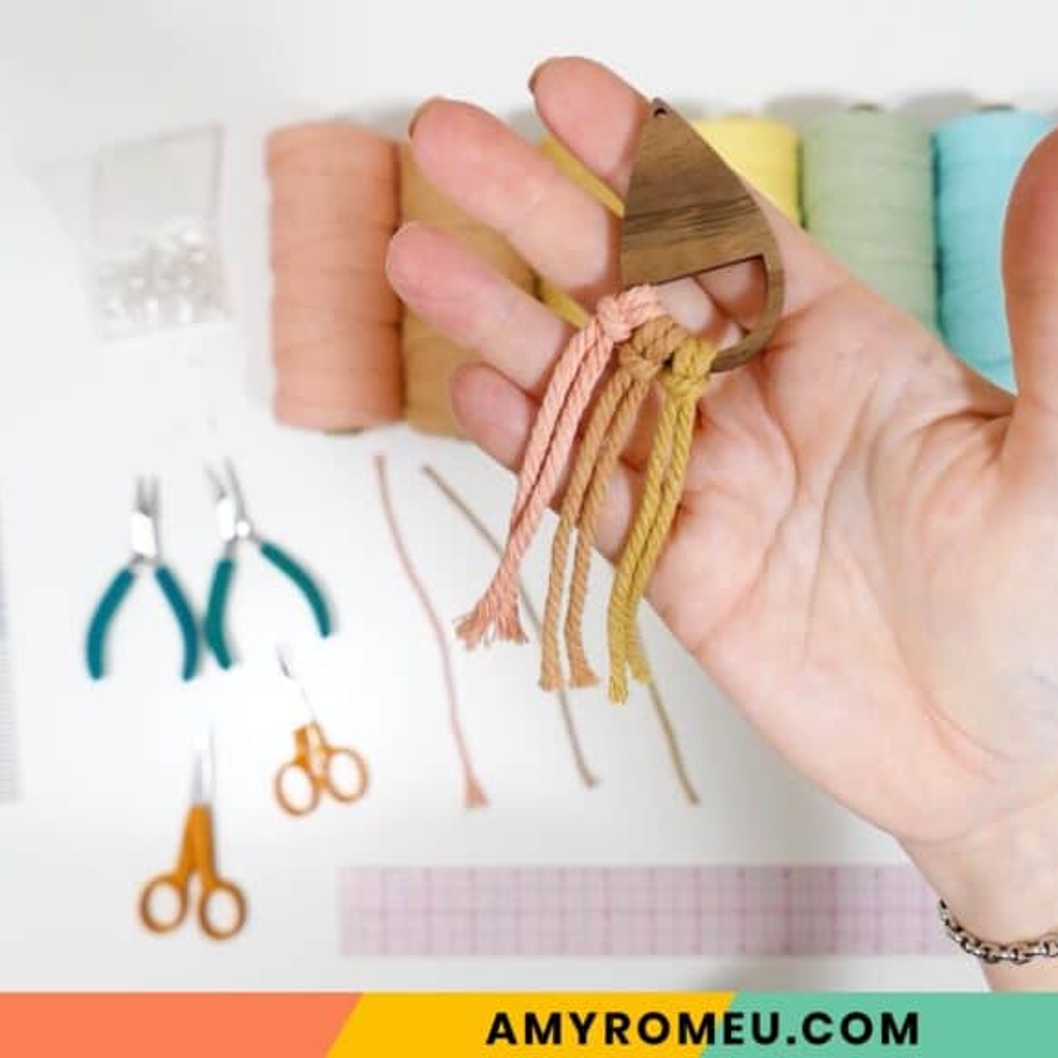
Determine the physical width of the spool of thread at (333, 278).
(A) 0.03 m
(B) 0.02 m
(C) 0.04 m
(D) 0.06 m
(D) 0.06 m

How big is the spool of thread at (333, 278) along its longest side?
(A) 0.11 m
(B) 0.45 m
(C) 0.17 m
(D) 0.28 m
(C) 0.17 m

